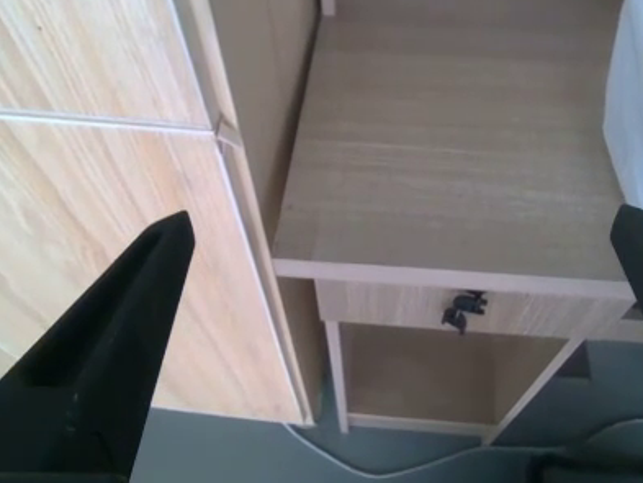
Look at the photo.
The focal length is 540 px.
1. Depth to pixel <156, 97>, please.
36.5 centimetres
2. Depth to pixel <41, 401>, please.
8.0 centimetres
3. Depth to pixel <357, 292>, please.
51.6 centimetres
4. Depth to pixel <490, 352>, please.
102.3 centimetres
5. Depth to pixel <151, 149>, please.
40.9 centimetres
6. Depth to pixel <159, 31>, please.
32.0 centimetres
